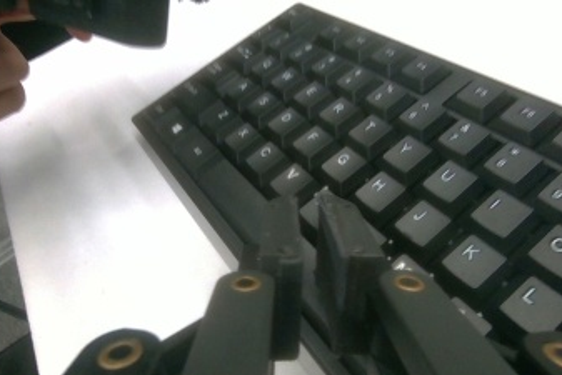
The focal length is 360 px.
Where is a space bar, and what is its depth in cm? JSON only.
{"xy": [239, 202], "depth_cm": 14.7}
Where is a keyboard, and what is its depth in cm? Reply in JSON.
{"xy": [479, 174], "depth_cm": 12.7}
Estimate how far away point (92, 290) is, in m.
0.162
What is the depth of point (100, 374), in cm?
5.1
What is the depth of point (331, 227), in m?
0.085
